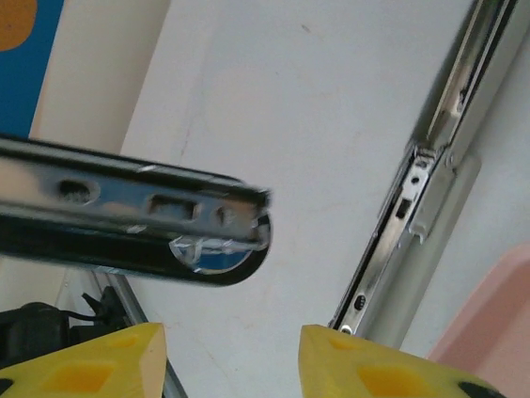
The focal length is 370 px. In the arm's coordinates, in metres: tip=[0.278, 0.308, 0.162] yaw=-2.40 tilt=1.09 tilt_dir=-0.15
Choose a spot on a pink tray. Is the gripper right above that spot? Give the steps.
Pink tray: at (485, 342)
Going straight down, the gripper lands at: (462, 331)
Gap right in the picture: about 0.012 m
Gap up in the picture: about -0.005 m
Picture right, in the arm's axes = (cos(yaw), sin(yaw)) = (cos(-2.40), sin(-2.40)) = (-0.737, -0.675)
Picture up, in the arm's axes = (-sin(yaw), cos(yaw)) = (0.675, -0.737)
Move = gap right * picture right + gap up * picture up = 0.012 * (-0.737, -0.675) + (-0.005) * (0.675, -0.737) = (-0.012, -0.004) m
New position = tip + move = (0.278, 0.308) + (-0.012, -0.004) = (0.266, 0.304) m
Length of the move = sqrt((-0.012)^2 + (-0.004)^2) = 0.013 m
Lined up (within 0.02 m)? 0.013 < 0.02, so yes
